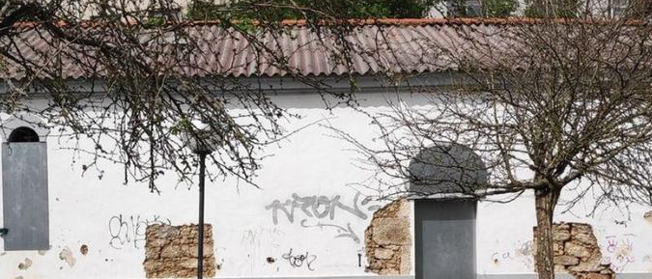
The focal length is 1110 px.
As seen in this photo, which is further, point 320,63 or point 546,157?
point 320,63

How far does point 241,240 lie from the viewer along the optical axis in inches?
623

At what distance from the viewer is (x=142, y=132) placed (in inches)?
250

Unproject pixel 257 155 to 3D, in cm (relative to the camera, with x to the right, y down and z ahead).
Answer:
(-95, 23, 1538)

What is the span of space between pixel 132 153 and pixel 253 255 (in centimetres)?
951

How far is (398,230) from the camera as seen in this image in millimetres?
15939

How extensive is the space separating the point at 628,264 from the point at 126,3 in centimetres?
1135

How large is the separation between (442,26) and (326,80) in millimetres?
1813

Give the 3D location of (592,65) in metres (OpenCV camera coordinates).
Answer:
(2.55, -0.71, 10.76)

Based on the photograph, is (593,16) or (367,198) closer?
(593,16)

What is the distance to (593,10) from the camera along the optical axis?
11750 mm

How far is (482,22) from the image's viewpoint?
30.6ft

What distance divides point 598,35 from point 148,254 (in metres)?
7.56

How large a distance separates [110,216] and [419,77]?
484 centimetres

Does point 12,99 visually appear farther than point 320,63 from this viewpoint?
No

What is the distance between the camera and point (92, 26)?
272 inches

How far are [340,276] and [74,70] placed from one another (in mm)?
6291

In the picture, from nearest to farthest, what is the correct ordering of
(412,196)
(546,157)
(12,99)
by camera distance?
(12,99), (546,157), (412,196)

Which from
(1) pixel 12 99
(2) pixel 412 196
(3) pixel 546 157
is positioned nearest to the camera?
(1) pixel 12 99

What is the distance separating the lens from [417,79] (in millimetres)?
14928

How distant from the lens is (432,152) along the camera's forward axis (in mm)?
12632

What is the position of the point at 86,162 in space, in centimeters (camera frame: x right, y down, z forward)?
(-343, 33, 1578)

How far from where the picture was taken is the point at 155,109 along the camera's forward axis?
19.4 feet
